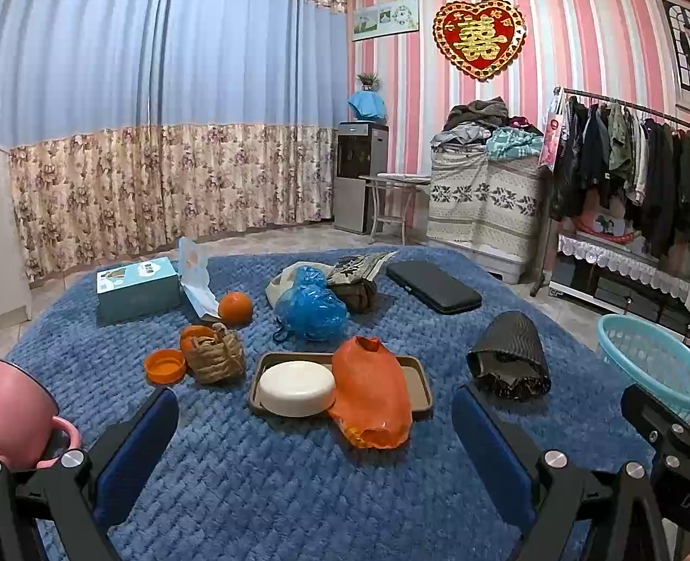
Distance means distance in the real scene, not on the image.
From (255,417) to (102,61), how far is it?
100.37 inches

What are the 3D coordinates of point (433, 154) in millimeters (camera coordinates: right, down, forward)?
(656, -909, 2256)

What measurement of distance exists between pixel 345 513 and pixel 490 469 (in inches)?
5.11

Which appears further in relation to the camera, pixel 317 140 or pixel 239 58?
pixel 317 140

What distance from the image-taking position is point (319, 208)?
3269 millimetres

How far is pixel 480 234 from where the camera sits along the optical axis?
2145 millimetres

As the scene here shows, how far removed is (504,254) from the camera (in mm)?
2066

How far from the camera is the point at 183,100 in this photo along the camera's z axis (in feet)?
6.67

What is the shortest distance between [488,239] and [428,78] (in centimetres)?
157.9

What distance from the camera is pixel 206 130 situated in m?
2.26

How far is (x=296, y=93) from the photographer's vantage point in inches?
105.73

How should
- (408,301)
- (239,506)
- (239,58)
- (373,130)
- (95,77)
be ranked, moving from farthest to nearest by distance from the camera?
(373,130)
(239,58)
(95,77)
(408,301)
(239,506)

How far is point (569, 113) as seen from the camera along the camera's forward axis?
1508 millimetres

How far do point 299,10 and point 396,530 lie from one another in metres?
3.53

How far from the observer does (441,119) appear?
2590 millimetres

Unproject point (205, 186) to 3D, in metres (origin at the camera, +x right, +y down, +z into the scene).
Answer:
(-1.096, -0.760, 2.433)

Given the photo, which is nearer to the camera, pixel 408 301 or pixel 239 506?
pixel 239 506

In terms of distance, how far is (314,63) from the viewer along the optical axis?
2701 mm

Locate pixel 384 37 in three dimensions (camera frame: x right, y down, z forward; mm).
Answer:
(456, -2395, 2642)

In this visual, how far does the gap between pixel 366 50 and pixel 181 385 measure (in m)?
3.58

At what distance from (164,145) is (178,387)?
2.41m

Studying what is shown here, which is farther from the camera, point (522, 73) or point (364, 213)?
point (364, 213)

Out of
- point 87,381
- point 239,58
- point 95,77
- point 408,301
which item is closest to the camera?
point 87,381
